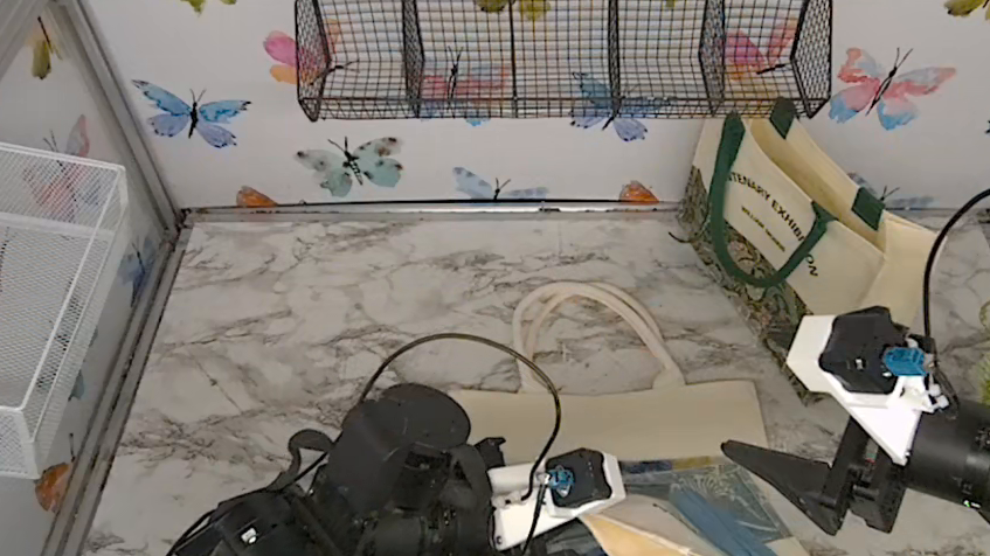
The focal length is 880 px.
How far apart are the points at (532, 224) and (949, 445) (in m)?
0.828
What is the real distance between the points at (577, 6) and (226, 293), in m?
0.585
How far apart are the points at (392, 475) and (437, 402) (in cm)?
5.4
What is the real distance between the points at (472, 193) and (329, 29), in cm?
34.0
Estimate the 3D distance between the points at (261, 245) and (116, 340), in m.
0.221
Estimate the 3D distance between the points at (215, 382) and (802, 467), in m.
0.794
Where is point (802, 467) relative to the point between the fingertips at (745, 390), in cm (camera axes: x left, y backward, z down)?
-1.5, 7.0, 3.5
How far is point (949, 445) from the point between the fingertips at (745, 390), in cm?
12.6
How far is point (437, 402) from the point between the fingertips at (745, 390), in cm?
19.2
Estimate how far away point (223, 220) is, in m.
1.266
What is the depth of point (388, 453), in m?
0.483
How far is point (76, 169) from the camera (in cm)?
78.0
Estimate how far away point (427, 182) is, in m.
1.256
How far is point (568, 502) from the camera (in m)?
0.539
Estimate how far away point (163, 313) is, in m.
1.138
